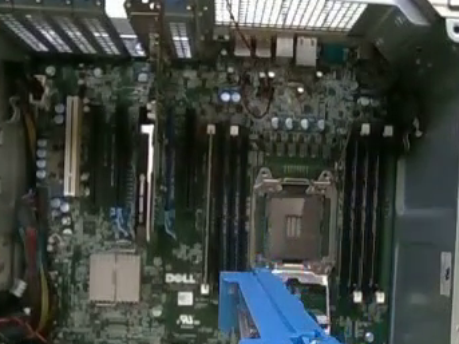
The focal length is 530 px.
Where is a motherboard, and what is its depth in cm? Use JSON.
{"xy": [181, 176], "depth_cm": 46.5}
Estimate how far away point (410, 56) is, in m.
0.406
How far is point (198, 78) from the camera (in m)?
0.465
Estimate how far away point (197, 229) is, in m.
0.470
